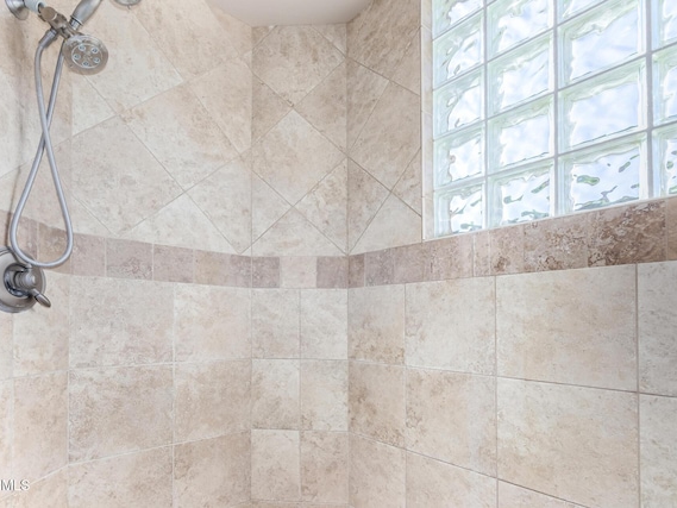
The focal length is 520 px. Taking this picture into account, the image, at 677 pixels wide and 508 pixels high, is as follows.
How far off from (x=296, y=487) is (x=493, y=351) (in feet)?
3.43

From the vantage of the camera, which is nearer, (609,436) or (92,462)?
(609,436)

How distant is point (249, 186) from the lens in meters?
2.08

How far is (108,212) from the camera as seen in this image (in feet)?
5.43

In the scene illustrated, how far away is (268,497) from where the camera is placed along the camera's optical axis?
201 centimetres

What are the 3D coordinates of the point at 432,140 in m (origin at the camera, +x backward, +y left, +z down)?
(-1.73, -0.31, -0.38)

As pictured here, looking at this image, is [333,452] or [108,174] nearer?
[108,174]

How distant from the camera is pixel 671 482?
1.03 m

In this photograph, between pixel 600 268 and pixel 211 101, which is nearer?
pixel 600 268

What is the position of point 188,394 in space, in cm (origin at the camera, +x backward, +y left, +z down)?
(-181, 53, 49)

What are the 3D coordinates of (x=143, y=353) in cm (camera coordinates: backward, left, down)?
(-169, 64, 33)

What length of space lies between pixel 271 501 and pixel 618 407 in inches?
54.3

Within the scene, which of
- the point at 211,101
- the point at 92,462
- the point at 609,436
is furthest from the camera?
the point at 211,101

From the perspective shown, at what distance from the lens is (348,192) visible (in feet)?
6.80

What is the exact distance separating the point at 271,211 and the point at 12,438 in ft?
3.80

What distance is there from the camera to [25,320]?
133 cm

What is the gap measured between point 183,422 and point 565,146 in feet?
4.86

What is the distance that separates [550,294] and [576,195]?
9.9 inches

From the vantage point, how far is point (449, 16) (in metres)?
1.70

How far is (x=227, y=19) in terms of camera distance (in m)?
2.06

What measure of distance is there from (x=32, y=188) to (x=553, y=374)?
144cm

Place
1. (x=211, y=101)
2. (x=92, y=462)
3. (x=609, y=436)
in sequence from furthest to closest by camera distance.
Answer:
(x=211, y=101) → (x=92, y=462) → (x=609, y=436)

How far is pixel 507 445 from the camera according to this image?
53.7 inches
